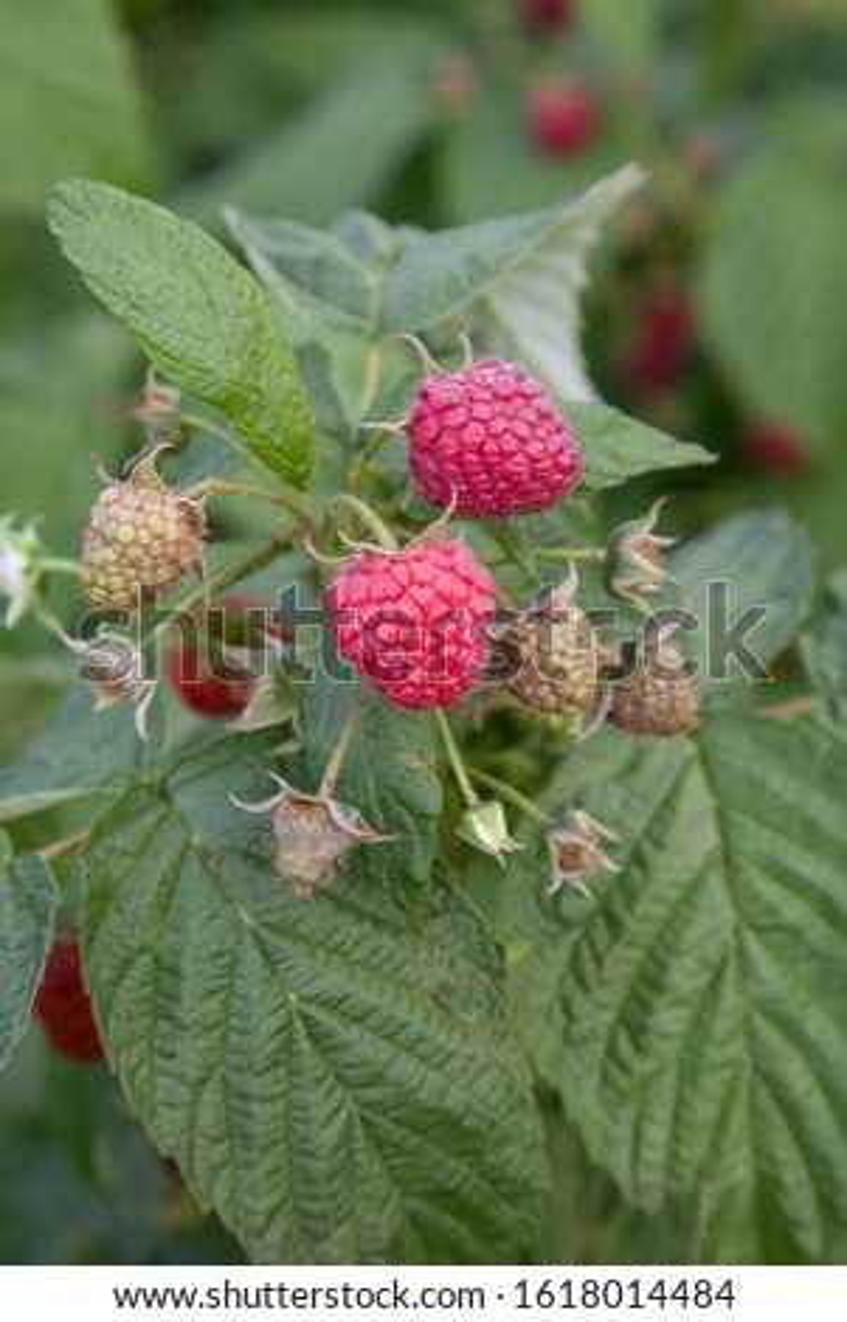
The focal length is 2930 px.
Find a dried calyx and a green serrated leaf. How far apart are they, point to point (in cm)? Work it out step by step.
Dried calyx: at (310, 836), depth ≈ 35.3 cm
Green serrated leaf: at (305, 1036), depth ≈ 37.7 cm
Difference in the image plane ≈ 2.7 cm
Depth difference = 37.7 − 35.3 = 2.4 cm
Distance = √(difference in the image plane² + depth difference²) = √(2.7² + 2.4²) = 3.6 cm
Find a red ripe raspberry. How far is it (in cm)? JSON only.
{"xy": [415, 623], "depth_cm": 33.5}
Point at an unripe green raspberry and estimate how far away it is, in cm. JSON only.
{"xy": [139, 541], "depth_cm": 34.5}
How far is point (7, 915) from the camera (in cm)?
37.8
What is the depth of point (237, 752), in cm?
37.7
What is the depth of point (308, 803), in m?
0.355
